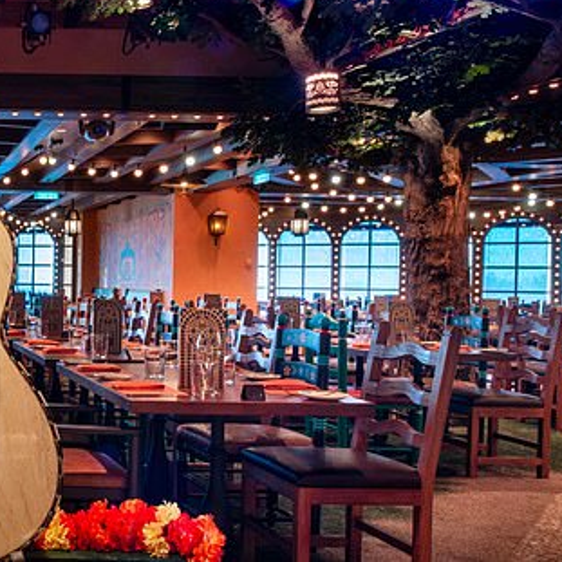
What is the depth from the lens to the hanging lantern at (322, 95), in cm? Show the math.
Edge pixels: (322, 71), (322, 115)
Physical span across the view ≈ 26.0 cm
Span in pixels = 115 - 71 = 44 px
Focal length ≈ 1110 px
Depth = focal length · physical span / span in pixels = 1110 · 26.0 / 44 = 655.9 cm
